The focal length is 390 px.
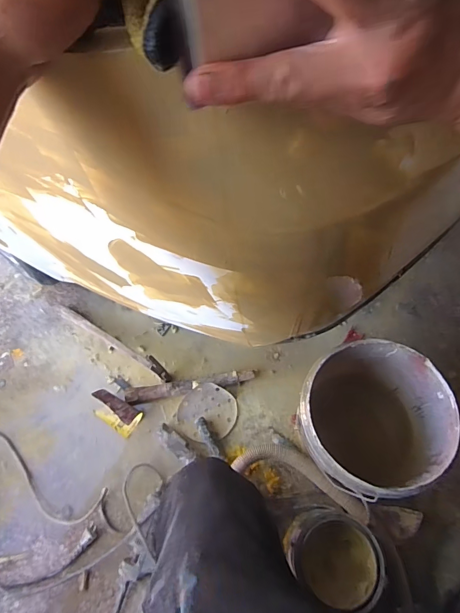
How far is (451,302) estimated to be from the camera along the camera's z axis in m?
1.025

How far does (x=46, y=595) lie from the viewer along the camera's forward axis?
0.814 meters

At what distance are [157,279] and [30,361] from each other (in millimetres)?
783

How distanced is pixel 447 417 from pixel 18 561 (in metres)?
0.905

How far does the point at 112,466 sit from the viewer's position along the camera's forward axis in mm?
905

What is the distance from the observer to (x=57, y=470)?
89.5 centimetres

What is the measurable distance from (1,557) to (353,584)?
2.315 feet

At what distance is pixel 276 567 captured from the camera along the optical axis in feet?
1.823

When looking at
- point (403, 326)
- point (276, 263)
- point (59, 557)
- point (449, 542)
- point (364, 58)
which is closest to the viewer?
point (364, 58)

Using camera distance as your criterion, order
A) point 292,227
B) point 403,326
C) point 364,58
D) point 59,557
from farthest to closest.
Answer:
1. point 403,326
2. point 59,557
3. point 292,227
4. point 364,58

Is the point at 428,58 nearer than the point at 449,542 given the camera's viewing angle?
Yes

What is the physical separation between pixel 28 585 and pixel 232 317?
0.812 m

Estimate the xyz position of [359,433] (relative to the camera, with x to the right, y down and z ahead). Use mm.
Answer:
(319, 312, 963)

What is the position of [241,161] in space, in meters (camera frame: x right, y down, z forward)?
(0.007, -0.099, 0.256)

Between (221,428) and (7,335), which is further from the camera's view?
(7,335)

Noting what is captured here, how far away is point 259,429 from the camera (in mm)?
917

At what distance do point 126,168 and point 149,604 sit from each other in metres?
0.583

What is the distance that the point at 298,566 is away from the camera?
69.5 centimetres

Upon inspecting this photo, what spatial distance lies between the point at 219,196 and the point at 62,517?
0.875 m

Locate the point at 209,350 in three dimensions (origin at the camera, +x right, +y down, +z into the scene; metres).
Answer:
(-0.053, 0.112, 0.996)

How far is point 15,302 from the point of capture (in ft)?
3.608

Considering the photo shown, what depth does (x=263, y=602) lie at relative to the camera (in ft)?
1.646

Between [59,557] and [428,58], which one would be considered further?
[59,557]
